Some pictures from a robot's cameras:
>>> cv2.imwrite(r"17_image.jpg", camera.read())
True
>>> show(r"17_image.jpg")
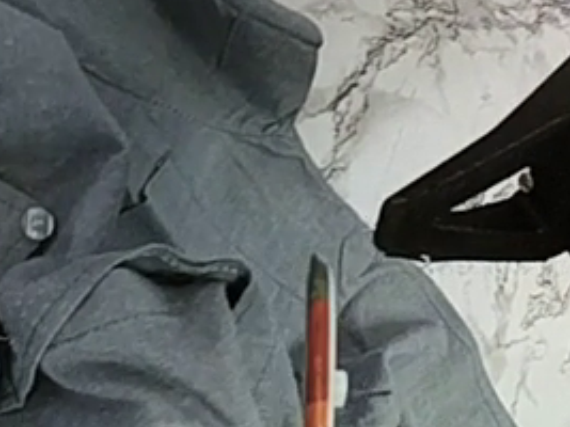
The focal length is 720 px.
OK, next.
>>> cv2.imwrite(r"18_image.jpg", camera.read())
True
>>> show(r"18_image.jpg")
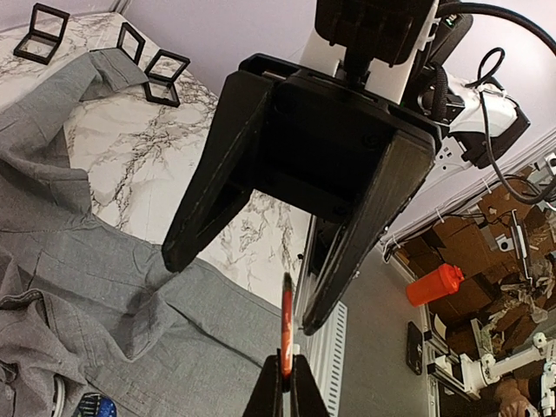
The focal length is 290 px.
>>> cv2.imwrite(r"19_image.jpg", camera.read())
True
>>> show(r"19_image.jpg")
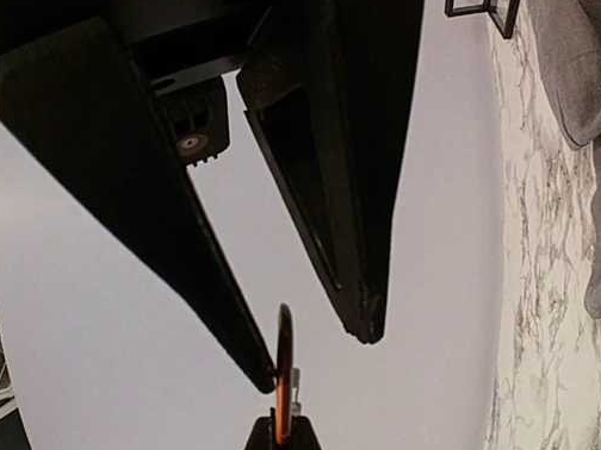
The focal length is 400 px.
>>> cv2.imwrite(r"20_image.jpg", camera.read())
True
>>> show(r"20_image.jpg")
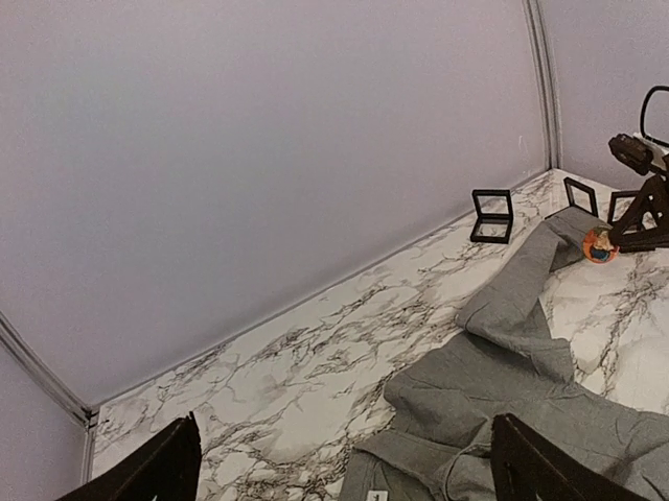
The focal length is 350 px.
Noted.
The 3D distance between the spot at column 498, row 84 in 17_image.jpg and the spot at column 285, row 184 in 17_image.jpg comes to 24.5 cm.
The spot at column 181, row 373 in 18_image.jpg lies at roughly 26.9 cm from the camera.
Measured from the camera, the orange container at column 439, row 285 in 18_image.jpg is 73.2 cm away.
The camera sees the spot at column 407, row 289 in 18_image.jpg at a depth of 81.4 cm.
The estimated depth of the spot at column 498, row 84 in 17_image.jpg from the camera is 51.6 cm.
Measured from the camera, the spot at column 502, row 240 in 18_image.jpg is 71.5 cm away.
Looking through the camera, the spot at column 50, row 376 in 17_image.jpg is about 19.3 cm away.
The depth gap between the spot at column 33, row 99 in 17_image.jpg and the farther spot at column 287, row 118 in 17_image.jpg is 10.5 cm.
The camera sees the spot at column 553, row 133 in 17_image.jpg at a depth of 16.4 cm.
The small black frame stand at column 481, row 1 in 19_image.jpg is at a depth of 44.9 cm.
